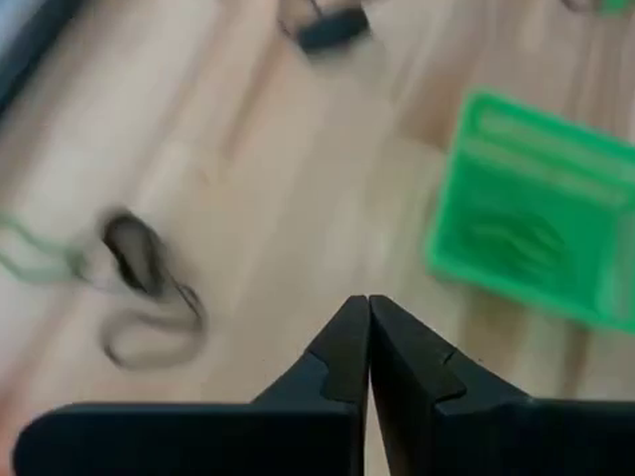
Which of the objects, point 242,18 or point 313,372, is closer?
point 313,372

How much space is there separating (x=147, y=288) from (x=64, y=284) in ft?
0.17

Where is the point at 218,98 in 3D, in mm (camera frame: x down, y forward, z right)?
(-97, 302, -68)

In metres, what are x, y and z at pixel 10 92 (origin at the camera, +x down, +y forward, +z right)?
(-0.092, 0.279, -0.194)

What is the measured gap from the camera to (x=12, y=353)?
247mm

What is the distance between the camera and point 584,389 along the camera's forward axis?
0.27m

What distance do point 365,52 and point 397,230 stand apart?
0.458ft

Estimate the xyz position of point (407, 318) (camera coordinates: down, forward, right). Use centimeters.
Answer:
(1.7, 8.9, 1.9)

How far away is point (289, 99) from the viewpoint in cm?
30.7

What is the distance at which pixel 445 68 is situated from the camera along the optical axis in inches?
12.84

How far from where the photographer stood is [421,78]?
0.32 metres

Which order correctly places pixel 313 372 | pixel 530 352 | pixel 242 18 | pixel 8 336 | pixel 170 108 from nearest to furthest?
pixel 313 372, pixel 8 336, pixel 530 352, pixel 170 108, pixel 242 18

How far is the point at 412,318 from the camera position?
90 millimetres

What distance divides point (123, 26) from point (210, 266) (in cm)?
18.7

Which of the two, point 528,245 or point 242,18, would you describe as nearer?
point 528,245

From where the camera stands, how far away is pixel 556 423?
0.113ft

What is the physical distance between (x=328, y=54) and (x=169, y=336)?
8.86 inches

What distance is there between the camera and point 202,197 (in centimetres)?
28.2

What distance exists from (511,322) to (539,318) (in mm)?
20

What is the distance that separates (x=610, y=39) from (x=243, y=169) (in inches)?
12.60

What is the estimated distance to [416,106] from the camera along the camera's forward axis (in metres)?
0.32

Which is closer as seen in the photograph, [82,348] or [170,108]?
[82,348]

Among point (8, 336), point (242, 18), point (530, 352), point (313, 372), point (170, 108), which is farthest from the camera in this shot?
point (242, 18)
